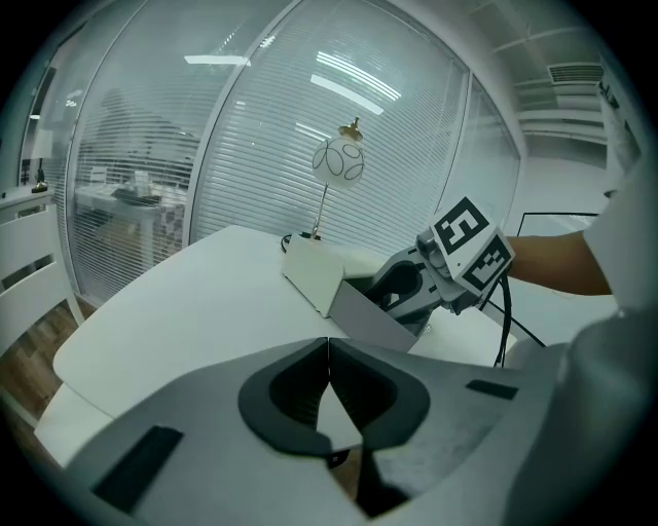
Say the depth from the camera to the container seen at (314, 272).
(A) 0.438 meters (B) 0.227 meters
(B) 0.227 meters
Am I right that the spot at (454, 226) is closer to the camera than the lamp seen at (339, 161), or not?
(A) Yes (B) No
(A) Yes
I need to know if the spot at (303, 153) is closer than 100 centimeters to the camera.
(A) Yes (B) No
(A) Yes
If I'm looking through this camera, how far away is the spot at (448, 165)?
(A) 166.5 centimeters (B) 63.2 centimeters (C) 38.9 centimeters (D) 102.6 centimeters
(B) 63.2 centimeters
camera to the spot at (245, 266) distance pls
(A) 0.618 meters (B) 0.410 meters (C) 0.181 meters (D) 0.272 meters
(D) 0.272 meters
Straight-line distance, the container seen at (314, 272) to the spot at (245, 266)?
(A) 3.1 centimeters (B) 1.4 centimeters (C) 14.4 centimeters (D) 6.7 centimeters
(C) 14.4 centimeters
